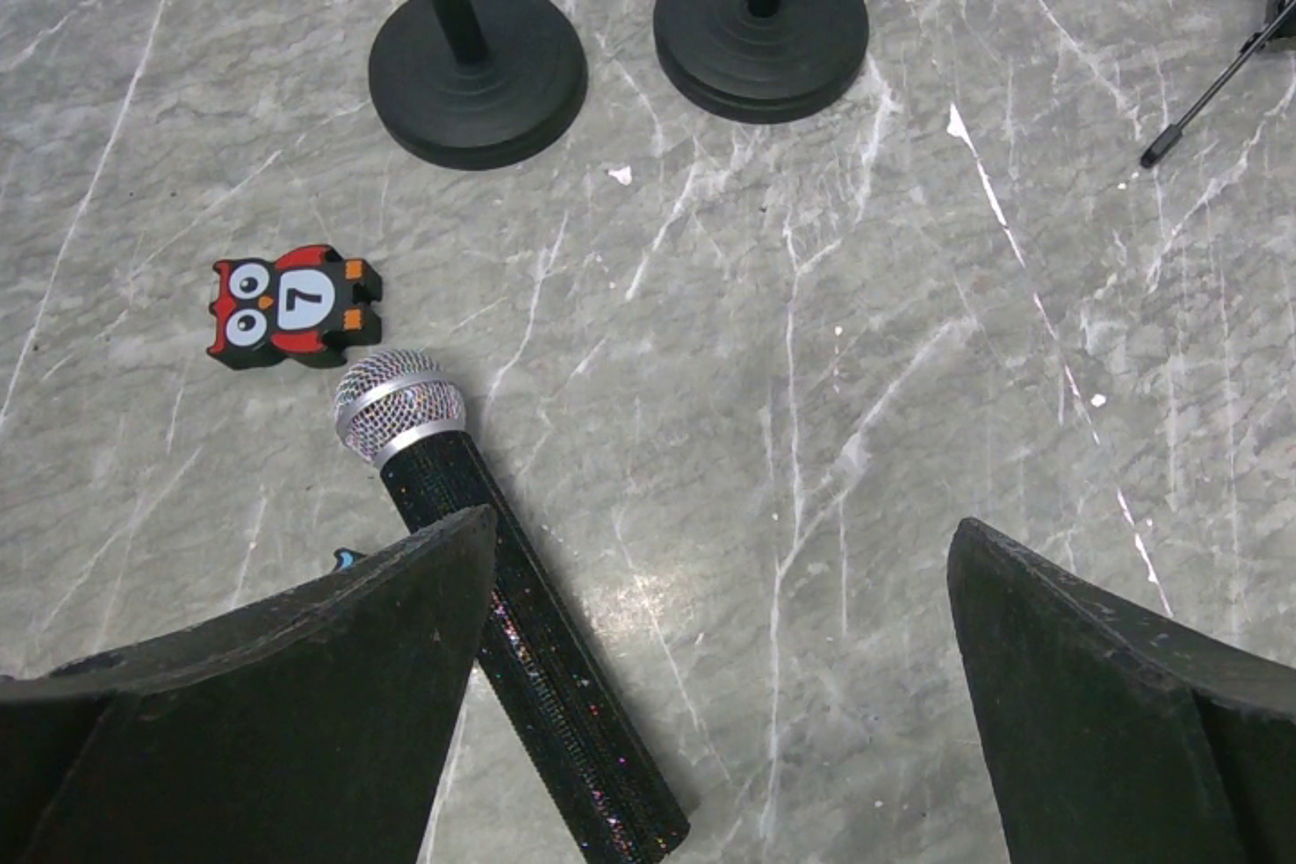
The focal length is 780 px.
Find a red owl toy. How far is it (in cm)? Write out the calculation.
Location: (290, 306)
Edge pixels: (210, 308), (370, 304)
Apparent span = sqrt((370 - 210)**2 + (308 - 304)**2) = 160 px
Real span ~ 7.1 cm
Depth = focal length * real span / apparent span = 780 * 7.1 / 160 = 34.6 cm
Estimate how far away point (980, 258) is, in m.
0.388
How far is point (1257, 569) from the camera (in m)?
0.349
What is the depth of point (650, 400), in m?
0.362
